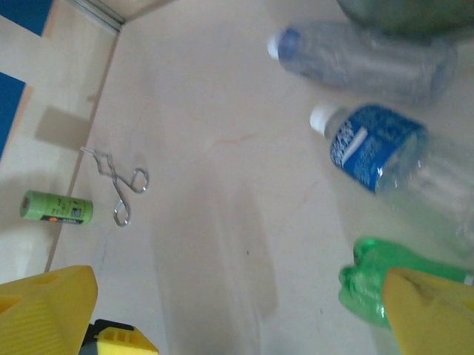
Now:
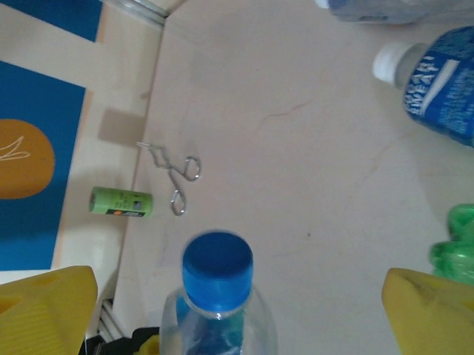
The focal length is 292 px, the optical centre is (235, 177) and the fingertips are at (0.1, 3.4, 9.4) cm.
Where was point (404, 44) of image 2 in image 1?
[334, 105]
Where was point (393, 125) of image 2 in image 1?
[322, 166]
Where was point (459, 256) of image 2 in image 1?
[360, 277]
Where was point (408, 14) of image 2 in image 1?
[338, 79]
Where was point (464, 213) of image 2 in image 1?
[365, 243]
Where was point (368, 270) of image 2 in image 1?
[294, 285]
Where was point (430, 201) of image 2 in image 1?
[344, 230]
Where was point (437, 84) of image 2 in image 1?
[353, 145]
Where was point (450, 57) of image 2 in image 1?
[363, 126]
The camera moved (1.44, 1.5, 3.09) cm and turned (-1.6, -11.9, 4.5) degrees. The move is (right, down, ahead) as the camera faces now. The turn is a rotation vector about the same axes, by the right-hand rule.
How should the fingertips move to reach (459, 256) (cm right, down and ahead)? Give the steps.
Match in image 1: (360, 277)
Lens distortion: small, but the parallax is too slight for a reliable depth
Depth: about 15.1 cm
Right of the camera = (x - centre x) * depth / focal length = (459 - 235) * 15.1 / 292 = 11.6 cm
Down from the camera = (y - centre y) * depth / focal length = (256 - 177) * 15.1 / 292 = 4.1 cm
From the fingertips = (right, down, depth) - fingertips = (11.6, 4.1, 15.1) - (0.1, 3.4, 9.4) = (11.5, 0.7, 5.7) cm
Between the fingers? no
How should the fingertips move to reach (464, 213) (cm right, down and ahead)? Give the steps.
Match in image 1: (365, 243)
Lens distortion: small, but the parallax is too slight for a reliable depth
Depth: about 15.9 cm
Right of the camera = (x - centre x) * depth / focal length = (464 - 235) * 15.9 / 292 = 12.5 cm
Down from the camera = (y - centre y) * depth / focal length = (213 - 177) * 15.9 / 292 = 2.0 cm
From the fingertips = (right, down, depth) - fingertips = (12.5, 2.0, 15.9) - (0.1, 3.4, 9.4) = (12.4, -1.4, 6.5) cm
Between the fingers? no
